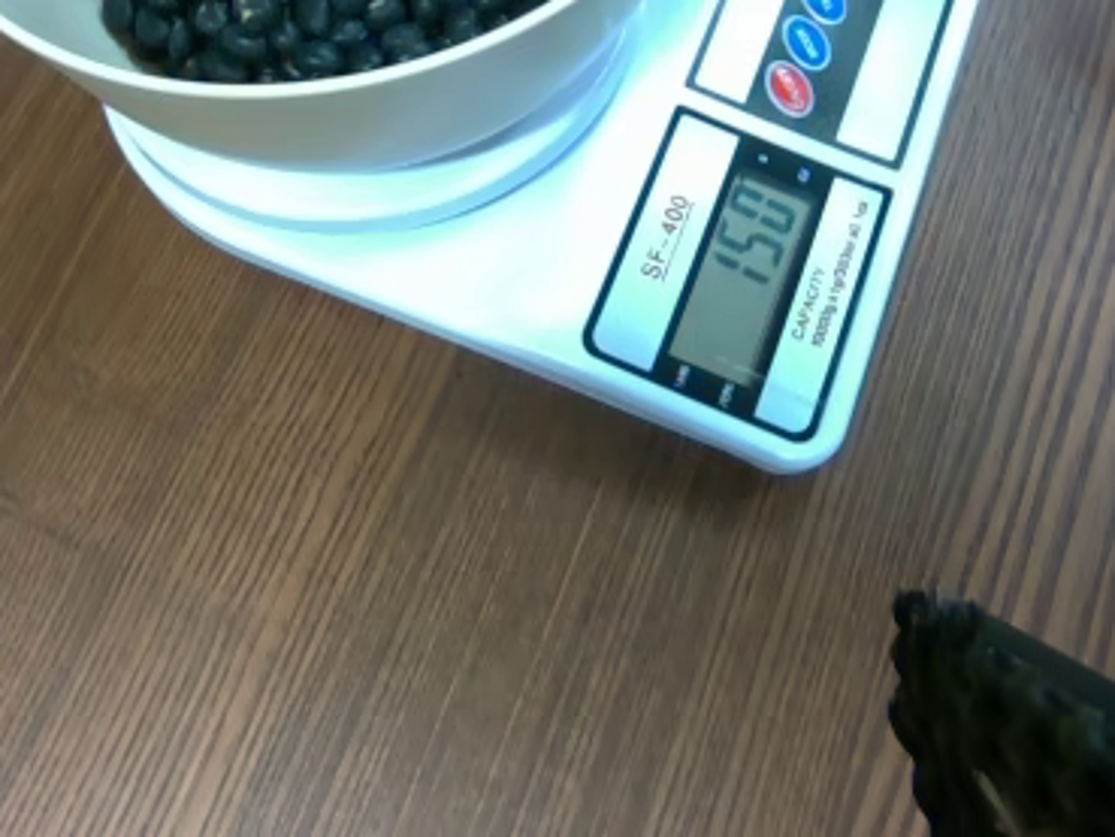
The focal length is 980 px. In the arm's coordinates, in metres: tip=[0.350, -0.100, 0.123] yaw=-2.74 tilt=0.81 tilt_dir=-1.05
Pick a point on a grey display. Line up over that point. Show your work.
Grey display: pixel (765, 267)
Going straight down, the gripper lands at: (528, 648)
Offset right in the picture ~ 0.057 m
Offset up in the picture ~ 0.084 m
Picture right, in the arm's axes = (cos(yaw), sin(yaw)) = (cos(-2.74), sin(-2.74)) = (-0.920, -0.391)
Picture up, in the arm's axes = (-sin(yaw), cos(yaw)) = (0.391, -0.920)
Move = offset right * picture right + offset up * picture up = 0.057 * (-0.920, -0.391) + 0.084 * (0.391, -0.920) = (-0.020, -0.100) m
Target = tip + move = (0.350, -0.100) + (-0.020, -0.100) = (0.330, -0.200) m
Length of the move = sqrt((-0.020)**2 + (-0.100)**2) = 0.102 m
Already lined up (within 0.02 m)? 0.102 >= 0.02, so no
